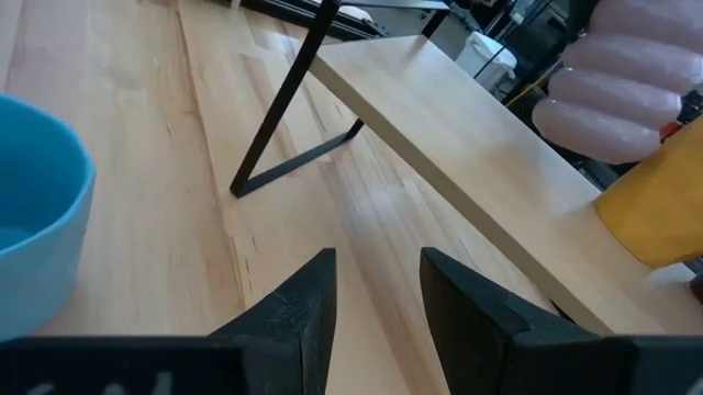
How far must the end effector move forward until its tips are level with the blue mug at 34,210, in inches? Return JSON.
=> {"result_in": 3.3}
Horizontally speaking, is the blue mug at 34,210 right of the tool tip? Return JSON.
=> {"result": false}
